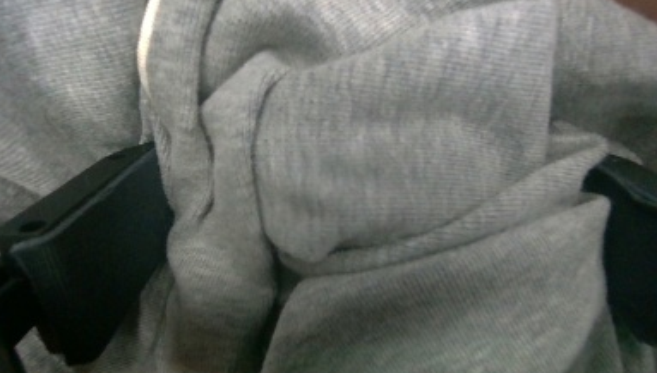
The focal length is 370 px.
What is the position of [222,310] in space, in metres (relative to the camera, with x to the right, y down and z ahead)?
(-0.021, 0.025, 0.075)

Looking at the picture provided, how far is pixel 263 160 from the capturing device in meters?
0.068

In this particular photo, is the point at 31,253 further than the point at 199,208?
No

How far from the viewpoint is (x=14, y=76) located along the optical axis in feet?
0.267

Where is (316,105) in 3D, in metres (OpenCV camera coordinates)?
(-0.002, -0.014, 0.064)

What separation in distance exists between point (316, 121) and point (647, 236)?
0.063 m

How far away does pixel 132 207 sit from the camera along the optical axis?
0.075 metres

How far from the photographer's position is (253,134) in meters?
0.068

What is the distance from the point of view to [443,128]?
64mm

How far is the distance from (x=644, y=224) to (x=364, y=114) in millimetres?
55

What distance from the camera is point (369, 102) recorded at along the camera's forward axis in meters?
0.062

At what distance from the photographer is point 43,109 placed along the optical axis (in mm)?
83

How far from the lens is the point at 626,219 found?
0.068 metres

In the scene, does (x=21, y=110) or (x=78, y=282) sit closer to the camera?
(x=78, y=282)

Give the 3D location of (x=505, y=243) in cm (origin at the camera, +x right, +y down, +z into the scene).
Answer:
(3.0, 1.0, 6.2)

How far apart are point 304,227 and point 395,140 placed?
0.022 meters

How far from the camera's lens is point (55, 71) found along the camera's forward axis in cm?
8.0

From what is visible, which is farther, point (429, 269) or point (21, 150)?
point (21, 150)

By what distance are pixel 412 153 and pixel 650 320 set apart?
0.054m

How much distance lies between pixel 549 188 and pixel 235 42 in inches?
2.53
